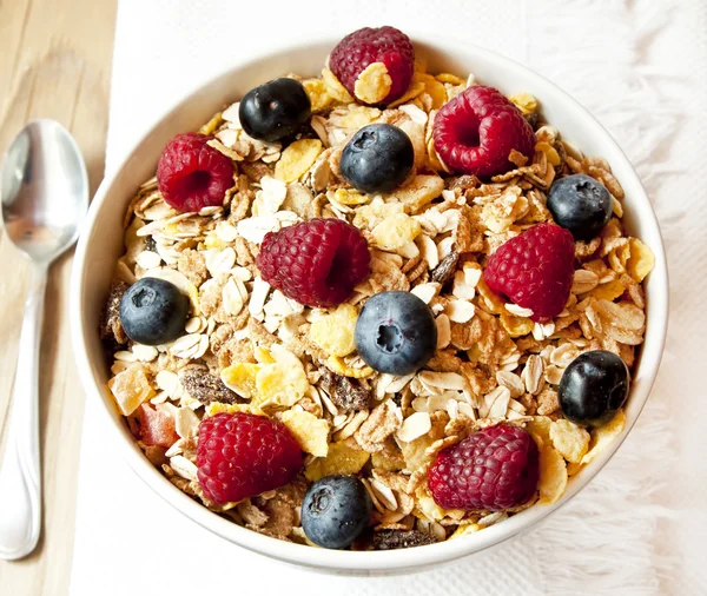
Question: Measure the width of the raspberry at [315, 260] from the image. [cm]
Answer: My estimate is 1.8 centimetres.

Question: What's the actual width across the white ceramic bowl at [311, 63], in cm?
Answer: Looks like 13.8 centimetres.

Question: Let me know whether the blueberry at [396, 332] exceeds 4 centimetres in width. Reply YES or NO.
Answer: NO

